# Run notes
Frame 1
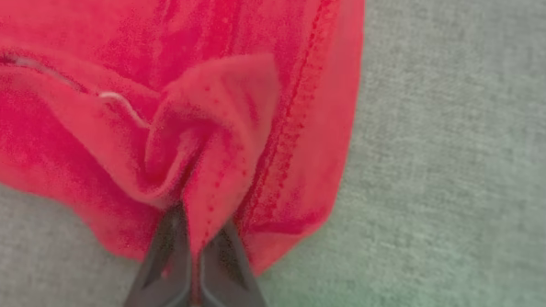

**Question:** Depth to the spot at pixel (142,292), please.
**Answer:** 7.1 centimetres

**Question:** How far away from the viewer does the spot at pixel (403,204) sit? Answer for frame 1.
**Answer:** 10.9 centimetres

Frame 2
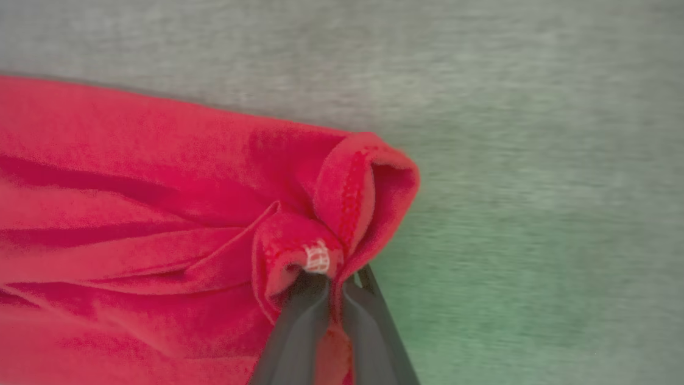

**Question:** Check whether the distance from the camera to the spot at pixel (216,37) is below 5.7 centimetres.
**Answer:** no

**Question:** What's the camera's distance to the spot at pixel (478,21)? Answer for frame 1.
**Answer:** 13.2 centimetres

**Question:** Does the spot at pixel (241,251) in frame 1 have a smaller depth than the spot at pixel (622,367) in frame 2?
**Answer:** yes

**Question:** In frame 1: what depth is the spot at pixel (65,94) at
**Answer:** 9.8 centimetres

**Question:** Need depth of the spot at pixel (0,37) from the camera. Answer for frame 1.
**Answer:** 10.1 centimetres

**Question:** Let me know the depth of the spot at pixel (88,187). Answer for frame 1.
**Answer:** 9.4 centimetres

